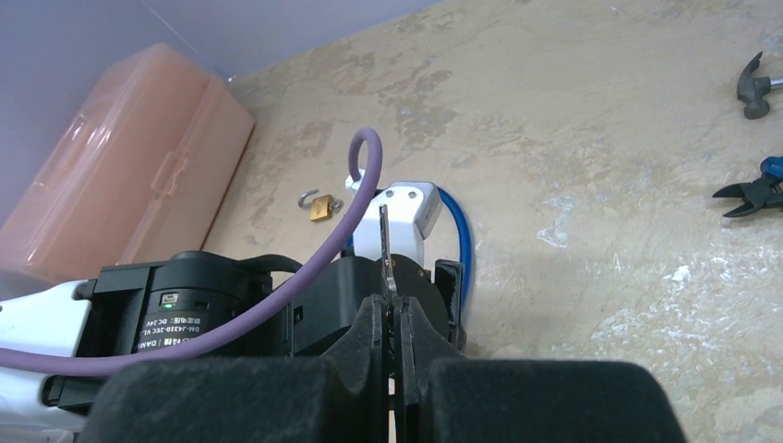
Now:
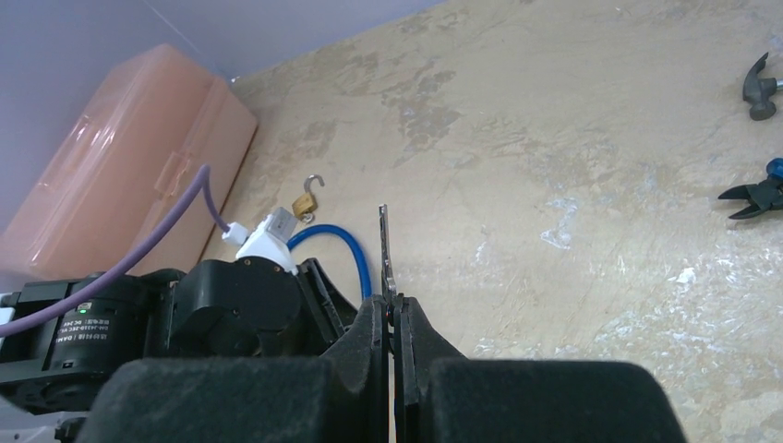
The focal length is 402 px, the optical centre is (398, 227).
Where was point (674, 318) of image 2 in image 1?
[669, 316]
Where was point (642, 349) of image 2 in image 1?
[637, 346]
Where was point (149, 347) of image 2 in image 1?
moved
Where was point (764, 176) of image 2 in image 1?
[758, 175]
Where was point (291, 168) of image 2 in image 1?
[288, 167]
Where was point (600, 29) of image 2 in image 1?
[596, 28]
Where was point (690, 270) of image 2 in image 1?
[684, 268]
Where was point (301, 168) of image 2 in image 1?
[298, 167]
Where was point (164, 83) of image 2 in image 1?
[161, 82]
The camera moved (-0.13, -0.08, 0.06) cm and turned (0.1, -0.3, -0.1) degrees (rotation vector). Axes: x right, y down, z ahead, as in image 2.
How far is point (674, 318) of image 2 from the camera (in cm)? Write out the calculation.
Match in image 1: (669, 316)
Lens distortion: small
With the camera's turn undone = (669, 316) rotated by (-0.1, 0.3, 0.1) degrees = (672, 318)
Parallax in x = 672 - 674 = -2 px, too small to triangulate
Estimated depth ~ 32.8 cm
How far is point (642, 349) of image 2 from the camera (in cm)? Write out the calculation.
Match in image 1: (637, 346)
Lens distortion: small
With the camera's turn undone = (637, 346) rotated by (-0.1, 0.3, 0.1) degrees = (640, 348)
Parallax in x = 640 - 642 = -2 px, too small to triangulate
Estimated depth ~ 33.0 cm
